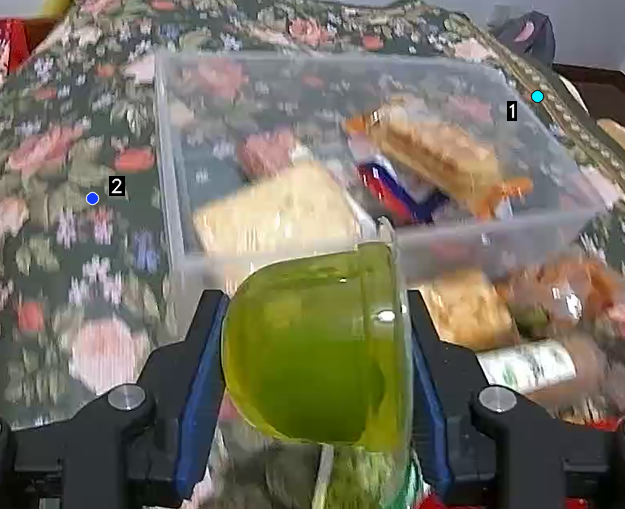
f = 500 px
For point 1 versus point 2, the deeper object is point 1.
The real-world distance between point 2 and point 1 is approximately 19 in.
